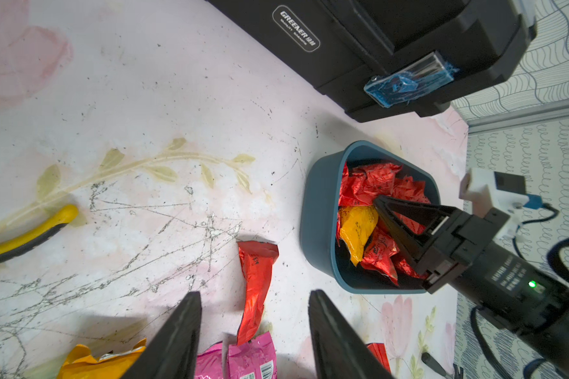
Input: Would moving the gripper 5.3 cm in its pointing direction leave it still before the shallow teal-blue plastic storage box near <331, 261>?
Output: yes
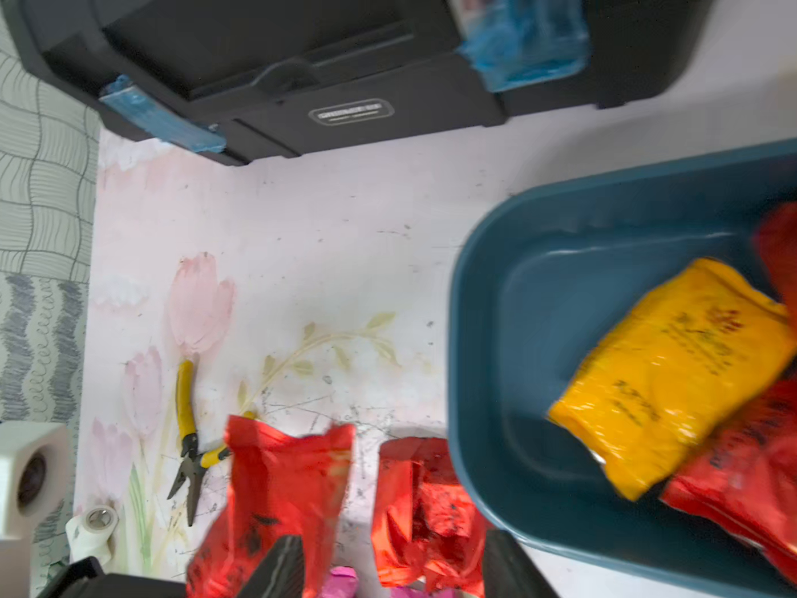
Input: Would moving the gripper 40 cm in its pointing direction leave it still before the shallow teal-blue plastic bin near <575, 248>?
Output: no
